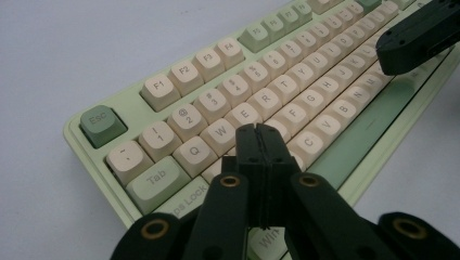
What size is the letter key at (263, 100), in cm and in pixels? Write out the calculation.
True size ≈ 1.6 cm
Edge pixels: (257, 93), (273, 111)
Size in pixels = √((273 − 257)² + (111 − 93)²) = 24 px
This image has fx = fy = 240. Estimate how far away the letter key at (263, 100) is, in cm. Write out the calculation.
Distance = focal length × true size / size in pixels = 240 × 1.6 / 24 = 16.0 cm
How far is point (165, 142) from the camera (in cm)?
12.4
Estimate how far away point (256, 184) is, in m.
0.07
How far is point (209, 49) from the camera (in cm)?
15.9
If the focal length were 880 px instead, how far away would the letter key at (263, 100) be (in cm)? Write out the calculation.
Distance = focal length × true size / size in pixels = 880 × 1.6 / 24 = 58.7 cm
